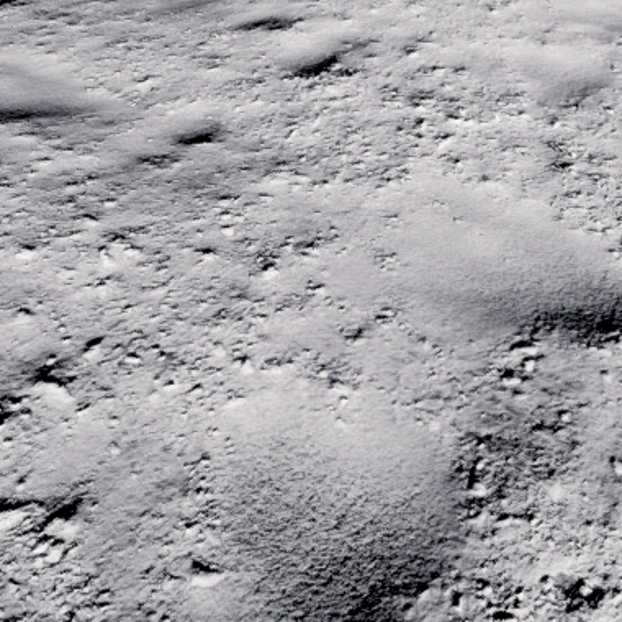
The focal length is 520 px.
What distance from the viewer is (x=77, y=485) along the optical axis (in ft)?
6.45

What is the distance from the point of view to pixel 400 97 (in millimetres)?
3926

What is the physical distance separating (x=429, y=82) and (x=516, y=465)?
322cm

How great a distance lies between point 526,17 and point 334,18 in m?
1.94

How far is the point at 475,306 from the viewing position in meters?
2.54

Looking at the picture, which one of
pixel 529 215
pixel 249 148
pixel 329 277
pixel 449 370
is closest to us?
pixel 449 370

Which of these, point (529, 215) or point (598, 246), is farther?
point (529, 215)

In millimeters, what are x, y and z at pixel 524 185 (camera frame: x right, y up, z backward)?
(1400, 821, -3246)

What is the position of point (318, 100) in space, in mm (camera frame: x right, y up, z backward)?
(61, 1670, -3969)

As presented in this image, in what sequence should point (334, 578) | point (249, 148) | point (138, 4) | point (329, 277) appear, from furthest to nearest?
point (138, 4) → point (249, 148) → point (329, 277) → point (334, 578)

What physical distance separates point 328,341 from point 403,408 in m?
0.46

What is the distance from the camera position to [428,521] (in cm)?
186

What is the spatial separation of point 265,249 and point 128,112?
6.71 feet

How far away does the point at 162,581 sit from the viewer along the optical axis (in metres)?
1.76

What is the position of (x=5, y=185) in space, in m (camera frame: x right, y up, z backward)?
(-1.82, 0.77, -3.24)

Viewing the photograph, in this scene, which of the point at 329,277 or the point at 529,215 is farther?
the point at 529,215

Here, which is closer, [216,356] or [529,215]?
[216,356]

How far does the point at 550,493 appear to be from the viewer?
1.91 metres

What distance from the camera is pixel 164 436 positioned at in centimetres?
209

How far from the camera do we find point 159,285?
8.65 ft

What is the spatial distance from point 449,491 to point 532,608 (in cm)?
40

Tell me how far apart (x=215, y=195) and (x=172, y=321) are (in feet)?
3.35

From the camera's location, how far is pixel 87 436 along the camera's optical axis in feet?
6.87
